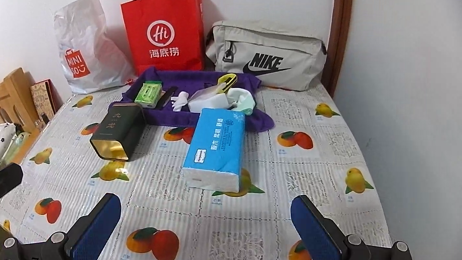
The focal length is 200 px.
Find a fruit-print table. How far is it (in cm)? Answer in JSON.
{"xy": [234, 226], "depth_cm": 28.2}
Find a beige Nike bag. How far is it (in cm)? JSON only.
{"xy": [267, 56], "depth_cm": 51.2}
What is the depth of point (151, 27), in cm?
51.4
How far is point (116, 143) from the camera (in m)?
0.35
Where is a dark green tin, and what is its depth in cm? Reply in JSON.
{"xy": [119, 131], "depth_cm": 35.9}
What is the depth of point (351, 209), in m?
0.27
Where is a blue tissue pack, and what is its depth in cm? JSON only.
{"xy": [216, 142], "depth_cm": 33.0}
